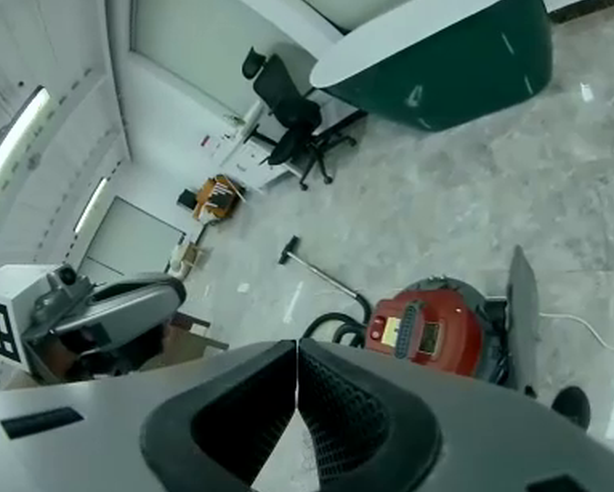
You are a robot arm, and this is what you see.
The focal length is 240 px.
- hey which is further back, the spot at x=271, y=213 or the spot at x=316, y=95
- The spot at x=271, y=213.
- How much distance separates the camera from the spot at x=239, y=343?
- 1.9m.
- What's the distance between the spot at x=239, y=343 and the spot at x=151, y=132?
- 4.0m.
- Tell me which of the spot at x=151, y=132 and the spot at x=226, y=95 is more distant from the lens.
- The spot at x=151, y=132.
